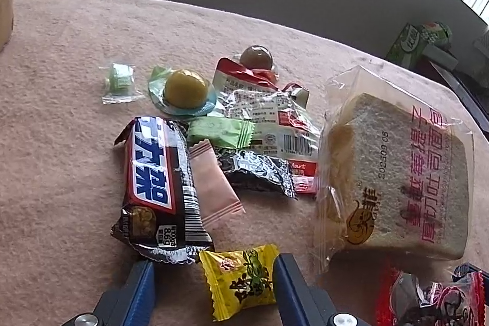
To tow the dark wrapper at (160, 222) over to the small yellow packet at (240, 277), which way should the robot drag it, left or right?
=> right
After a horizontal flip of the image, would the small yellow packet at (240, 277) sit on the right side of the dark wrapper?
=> no
